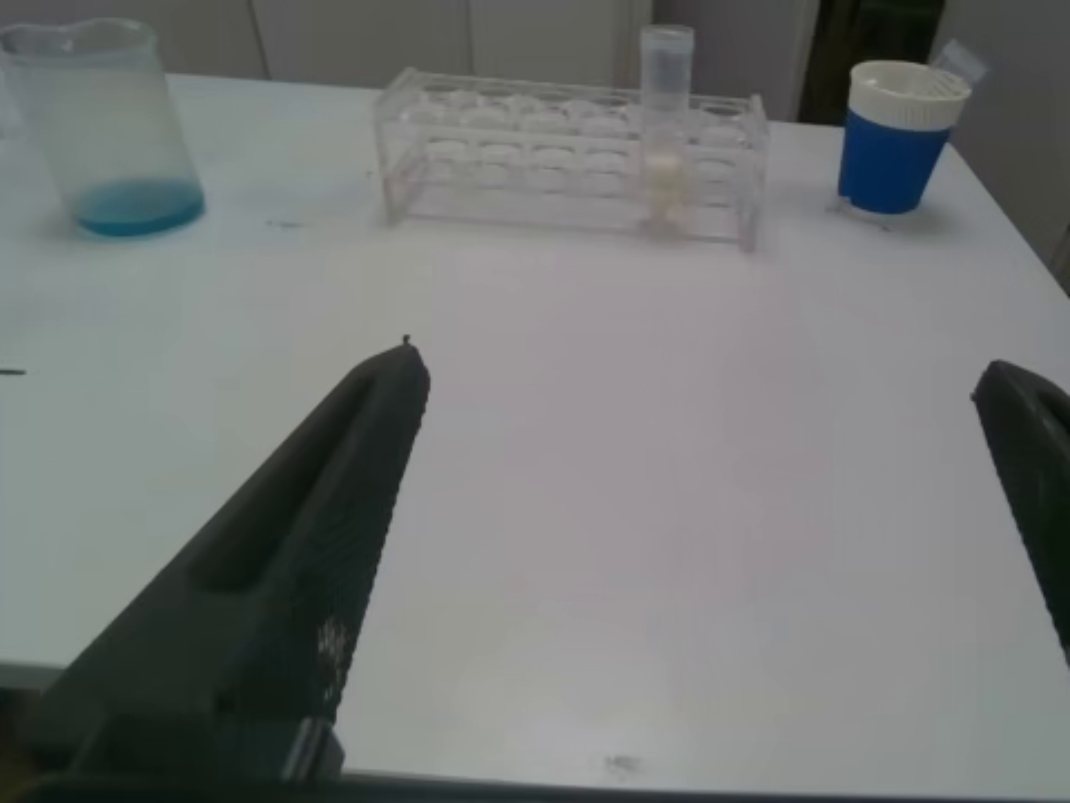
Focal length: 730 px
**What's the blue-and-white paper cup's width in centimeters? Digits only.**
6.5

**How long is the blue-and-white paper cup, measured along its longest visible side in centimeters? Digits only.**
10.1

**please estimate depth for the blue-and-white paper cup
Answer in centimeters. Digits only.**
44.8

